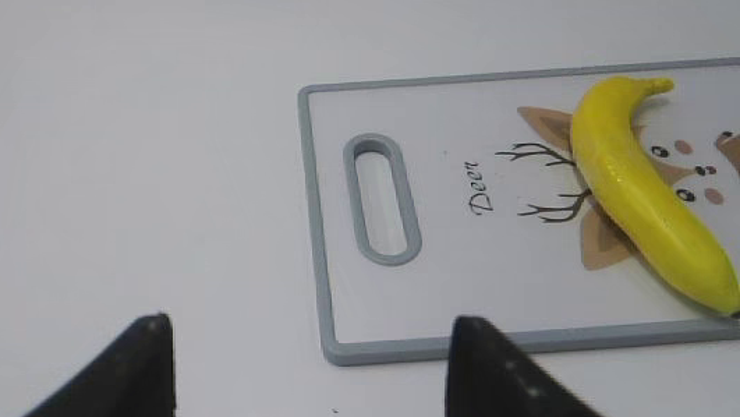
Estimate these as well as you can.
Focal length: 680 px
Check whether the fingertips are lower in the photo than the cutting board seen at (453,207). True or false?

true

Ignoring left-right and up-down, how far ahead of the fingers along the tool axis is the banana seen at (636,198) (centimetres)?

27.4 centimetres

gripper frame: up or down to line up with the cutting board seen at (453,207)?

down

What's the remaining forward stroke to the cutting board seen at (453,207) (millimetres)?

310 millimetres

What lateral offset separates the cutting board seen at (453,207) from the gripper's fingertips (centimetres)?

right: 9.7 centimetres

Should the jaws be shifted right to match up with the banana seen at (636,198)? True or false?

true

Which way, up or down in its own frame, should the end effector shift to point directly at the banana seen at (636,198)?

down

